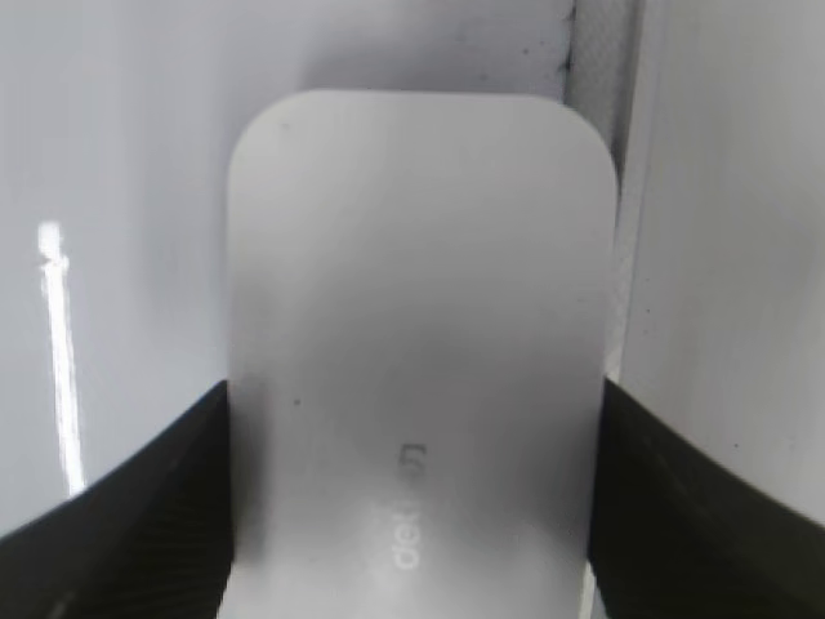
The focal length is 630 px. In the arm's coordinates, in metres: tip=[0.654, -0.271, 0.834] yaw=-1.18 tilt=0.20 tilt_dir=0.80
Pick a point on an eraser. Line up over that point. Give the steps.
Eraser: at (419, 323)
Where the gripper would land: (409, 418)
Offset right in the picture ≈ 0.003 m
Offset up in the picture ≈ 0.025 m
Picture right, in the arm's axes = (cos(yaw), sin(yaw)) = (cos(-1.18), sin(-1.18)) = (0.381, -0.925)
Picture up, in the arm's axes = (-sin(yaw), cos(yaw)) = (0.925, 0.381)
Move = offset right · picture right + offset up · picture up = 0.003 · (0.381, -0.925) + 0.025 · (0.925, 0.381) = (0.024, 0.007) m
New position = tip + move = (0.654, -0.271) + (0.024, 0.007) = (0.678, -0.264) m
Distance to move = √(0.024² + 0.007²) = 0.025 m
Lined up before the move (within 0.02 m)? 0.025 ≥ 0.02, so no
